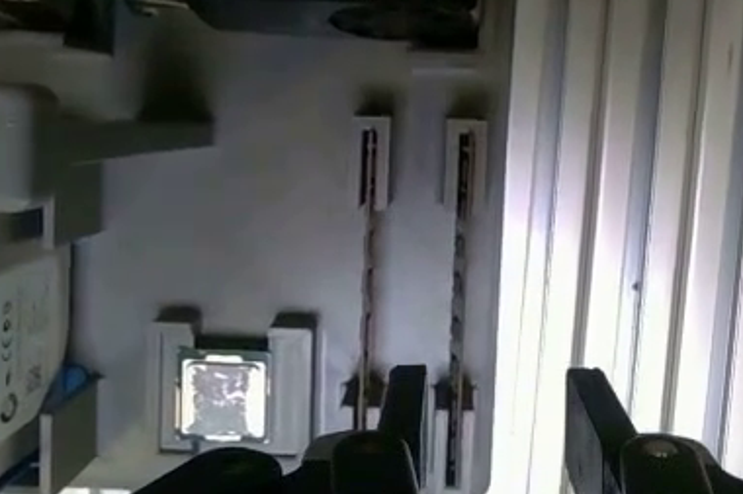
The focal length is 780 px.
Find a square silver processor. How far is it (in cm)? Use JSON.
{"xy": [223, 385], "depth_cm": 30.1}
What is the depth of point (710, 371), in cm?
32.2
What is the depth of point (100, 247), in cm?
30.7
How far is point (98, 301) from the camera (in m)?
0.308
